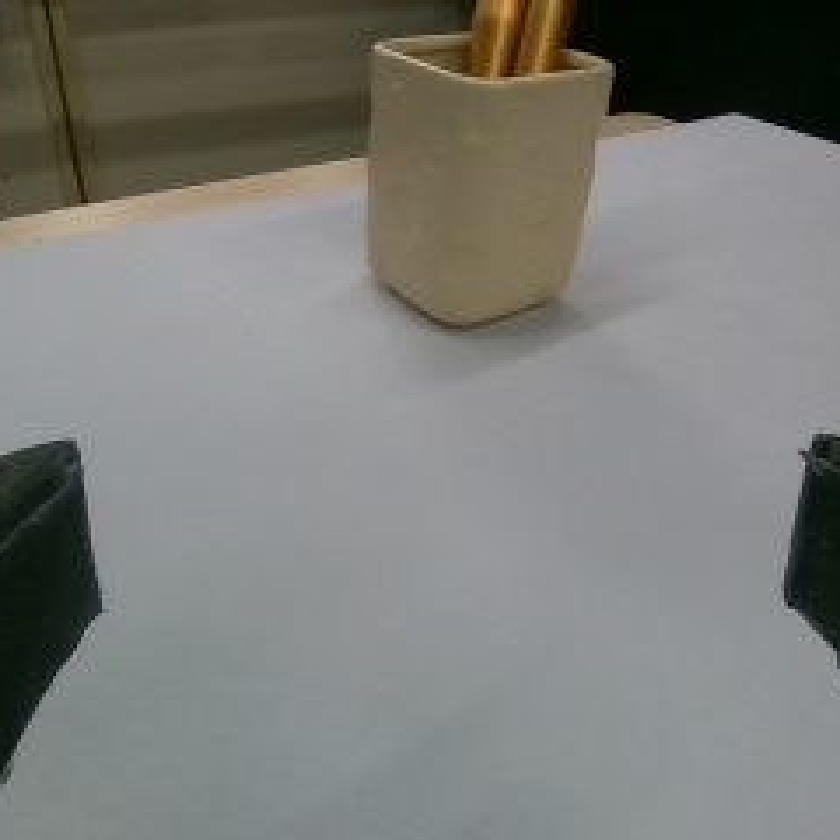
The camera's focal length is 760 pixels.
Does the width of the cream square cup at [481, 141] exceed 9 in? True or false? false
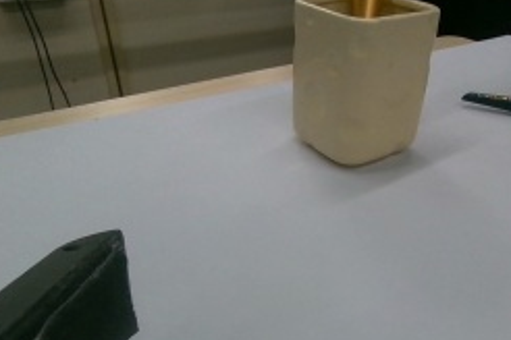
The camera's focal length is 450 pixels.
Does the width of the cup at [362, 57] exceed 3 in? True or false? true
